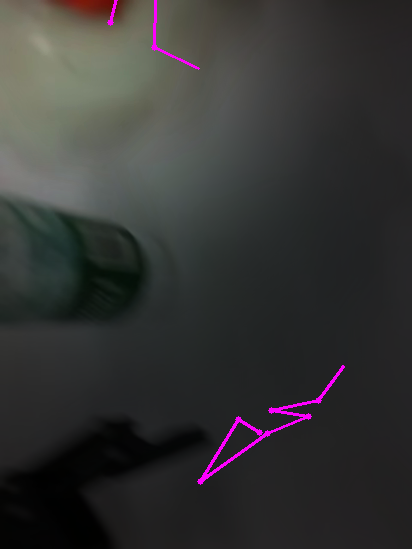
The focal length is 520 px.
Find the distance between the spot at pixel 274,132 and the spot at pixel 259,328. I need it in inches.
Best guess: 4 inches.
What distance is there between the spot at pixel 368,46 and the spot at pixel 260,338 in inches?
My estimate is 7 inches.
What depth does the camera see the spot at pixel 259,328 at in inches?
I'd estimate 11 inches.
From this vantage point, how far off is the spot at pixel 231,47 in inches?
Close to 12 inches.
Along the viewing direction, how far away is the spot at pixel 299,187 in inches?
It's about 11 inches away.
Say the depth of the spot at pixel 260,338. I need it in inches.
Maybe 11 inches.
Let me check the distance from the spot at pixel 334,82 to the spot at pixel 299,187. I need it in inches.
Close to 2 inches.
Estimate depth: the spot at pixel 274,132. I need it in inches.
Close to 12 inches.
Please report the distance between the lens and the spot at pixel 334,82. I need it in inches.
Depth: 11 inches.
